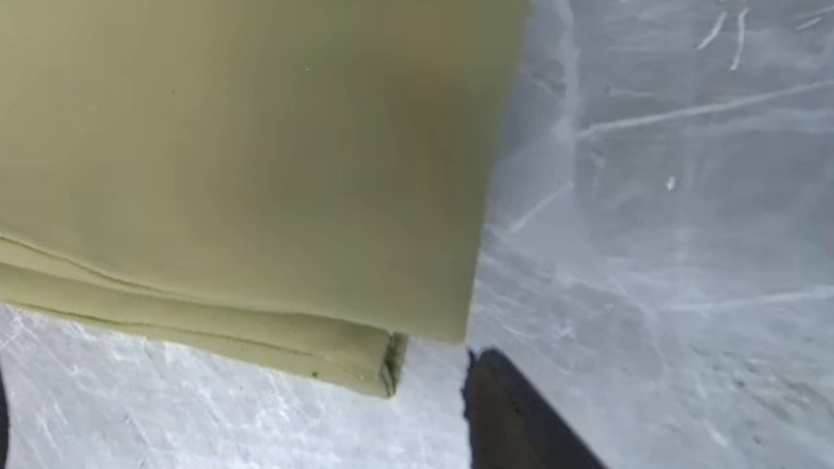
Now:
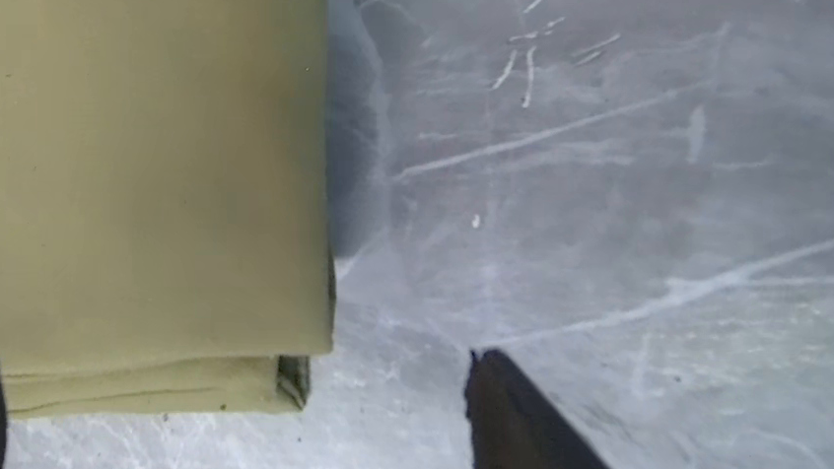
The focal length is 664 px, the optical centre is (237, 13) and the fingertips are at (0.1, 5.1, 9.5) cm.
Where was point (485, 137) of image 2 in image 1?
[686, 98]
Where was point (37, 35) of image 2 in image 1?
out of view
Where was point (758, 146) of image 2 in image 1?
out of view
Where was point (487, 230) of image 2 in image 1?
[683, 192]
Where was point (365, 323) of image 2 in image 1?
[540, 278]
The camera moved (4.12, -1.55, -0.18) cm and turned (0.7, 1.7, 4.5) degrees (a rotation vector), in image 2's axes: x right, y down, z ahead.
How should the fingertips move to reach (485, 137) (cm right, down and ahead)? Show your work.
In image 1: (686, 98)
Lens distortion: small
With the camera's turn undone = (686, 98) rotated by (-0.7, -1.7, -4.5) degrees = (664, 70)
Disparity in x = 664 - 485 = 179 px
Pixels from centre = 664 - 237 = 427 px
Depth = (focal length × move right - pixels from centre × move ahead) / disparity = (664 × 4.12 - 427 × (-0.18)) / 179 = (2735.68 - (-76.86)) / 179 = 2812.54 / 179 = 15.7 cm
Right of the camera = (x - centre x) × depth / focal length = (485 - 237) × 15.7 / 664 = 5.9 cm
Down from the camera = (y - centre y) × depth / focal length = (137 - 13) × 15.7 / 664 = 2.9 cm
From the fingertips = (right, down, depth) - fingertips = (5.9, 2.9, 15.7) - (0.1, 5.1, 9.5) = (5.8, -2.2, 6.2) cm
Is that point where the fingertips would close? no
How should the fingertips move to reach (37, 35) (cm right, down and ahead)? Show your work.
In image 1: out of view, so can't triangulate
Estimated depth ≈ 18.4 cm
Right of the camera = (x - centre x) × depth / focal length = (37 - 237) × 18.4 / 664 = -5.5 cm
Down from the camera = (y - centre y) × depth / focal length = (35 - 13) × 18.4 / 664 = 0.6 cm
From the fingertips = (right, down, depth) - fingertips = (-5.5, 0.6, 18.4) - (0.1, 5.1, 9.5) = (-5.6, -4.5, 8.9) cm
Is that point where the fingertips would close? no
